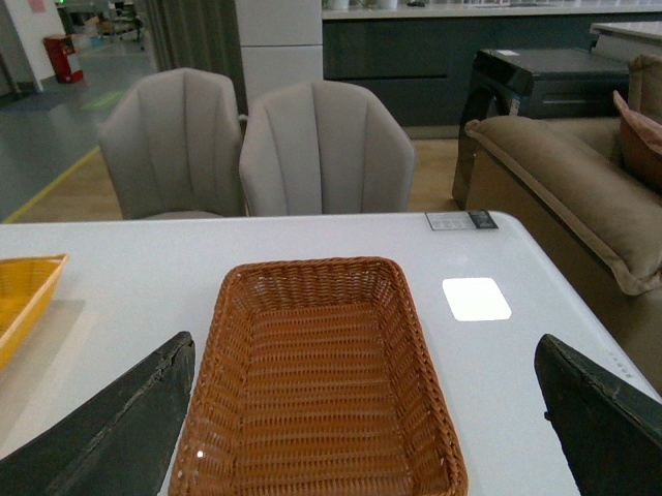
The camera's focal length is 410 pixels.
Seen from the camera, which is farther off, the spot at pixel 387,372 or the spot at pixel 334,477?
=> My answer is the spot at pixel 387,372.
Seen from the camera, which is farther off, the spot at pixel 600,268 or the spot at pixel 206,346?
=> My answer is the spot at pixel 600,268.
Give the depth of the spot at pixel 633,270 relative to the camera. A rough figure will do.
=> Looks like 35 inches.
